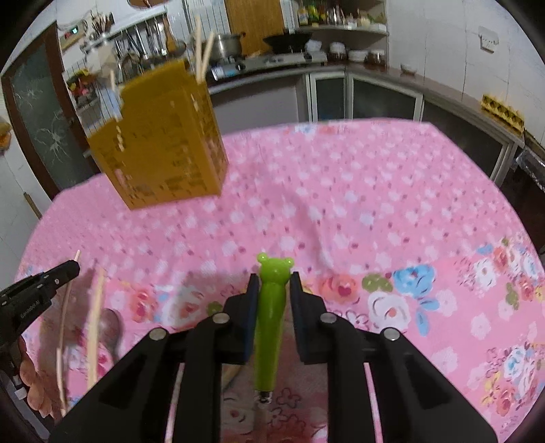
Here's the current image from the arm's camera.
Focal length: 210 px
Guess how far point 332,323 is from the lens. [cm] Roughly 7.0 centimetres
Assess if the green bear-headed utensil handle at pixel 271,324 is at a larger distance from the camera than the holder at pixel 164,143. No
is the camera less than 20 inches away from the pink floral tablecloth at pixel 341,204 Yes
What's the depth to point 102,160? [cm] Roughly 19.1 centimetres
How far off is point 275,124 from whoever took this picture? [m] Roughly 1.147 metres
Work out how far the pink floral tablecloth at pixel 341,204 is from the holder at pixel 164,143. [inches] Roughly 7.7 inches
